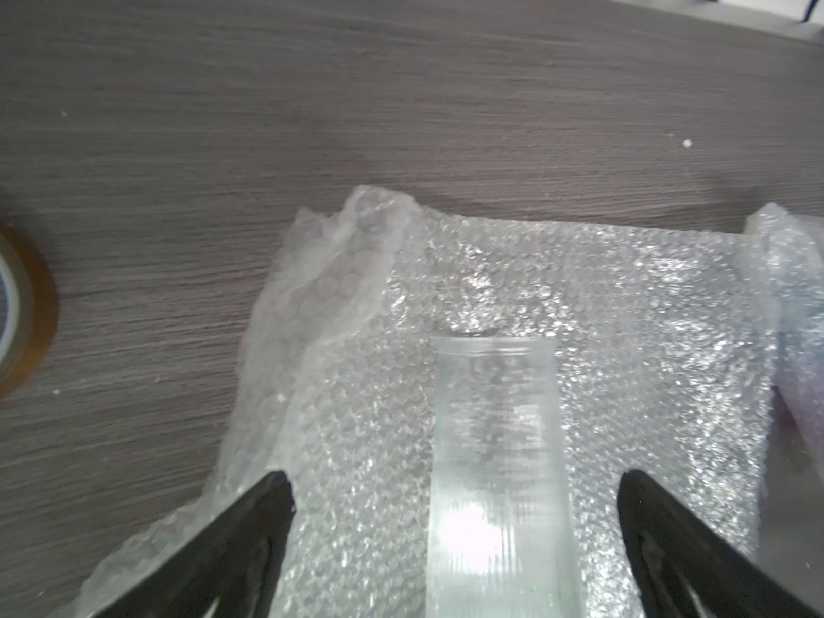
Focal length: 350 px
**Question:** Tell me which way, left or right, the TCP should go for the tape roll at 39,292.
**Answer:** Left for the tape roll at 39,292.

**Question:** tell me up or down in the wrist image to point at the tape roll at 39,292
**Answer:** Nudge it up.

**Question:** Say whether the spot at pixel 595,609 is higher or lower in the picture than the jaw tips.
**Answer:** In the picture, the spot at pixel 595,609 appears lower than the jaw tips.

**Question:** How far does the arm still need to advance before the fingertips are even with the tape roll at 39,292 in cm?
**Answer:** Around 7.4 cm forward.

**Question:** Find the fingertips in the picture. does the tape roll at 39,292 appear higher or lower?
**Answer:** In the picture, the tape roll at 39,292 appears higher than the fingertips.

